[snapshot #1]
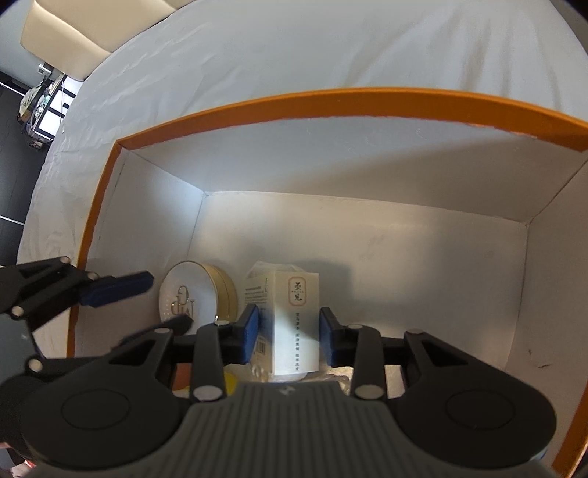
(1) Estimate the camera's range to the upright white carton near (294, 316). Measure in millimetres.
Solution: 123 millimetres.
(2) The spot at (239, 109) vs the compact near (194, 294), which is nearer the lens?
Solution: The spot at (239, 109).
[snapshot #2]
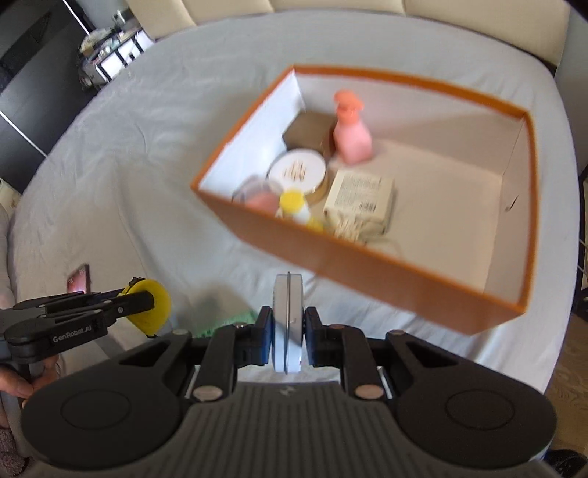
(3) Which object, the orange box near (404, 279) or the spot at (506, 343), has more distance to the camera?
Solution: The spot at (506, 343).
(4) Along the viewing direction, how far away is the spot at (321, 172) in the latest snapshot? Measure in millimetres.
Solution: 314 millimetres.
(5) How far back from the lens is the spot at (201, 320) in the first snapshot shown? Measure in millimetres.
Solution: 201 millimetres.
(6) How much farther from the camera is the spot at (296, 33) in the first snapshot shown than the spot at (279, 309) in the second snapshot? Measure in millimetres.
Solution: 156 millimetres.
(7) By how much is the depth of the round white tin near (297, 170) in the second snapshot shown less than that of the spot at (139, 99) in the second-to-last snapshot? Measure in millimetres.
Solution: 99 millimetres.
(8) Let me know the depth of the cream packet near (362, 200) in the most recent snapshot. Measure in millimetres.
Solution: 281 millimetres.
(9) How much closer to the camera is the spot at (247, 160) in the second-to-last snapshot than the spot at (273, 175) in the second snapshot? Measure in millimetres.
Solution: 159 millimetres.
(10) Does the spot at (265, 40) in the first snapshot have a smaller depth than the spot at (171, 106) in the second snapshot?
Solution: Yes.
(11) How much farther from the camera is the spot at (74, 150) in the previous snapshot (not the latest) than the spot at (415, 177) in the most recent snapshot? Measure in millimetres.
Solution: 272 millimetres.
